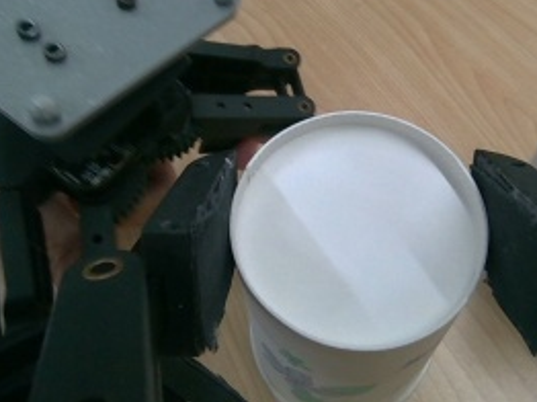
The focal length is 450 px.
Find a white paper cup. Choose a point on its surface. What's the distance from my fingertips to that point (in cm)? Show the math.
Where the fingertips would meet: at (350, 183), depth ≈ 11.2 cm
White paper cup: at (359, 224), depth ≈ 9.0 cm
Ahead = object depth - fingertip depth = 9.0 - 11.2 = -2.2 cm
Right of the fingertips ≈ 0.0 cm
Down from the fingertips ≈ 0.7 cm
Distance = √(ahead² + right² + down²) = √((-2.2)² + 0.0² + 0.7²) = 2.3 cm
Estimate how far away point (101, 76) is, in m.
0.103
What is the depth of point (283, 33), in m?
0.371
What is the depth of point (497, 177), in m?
0.090
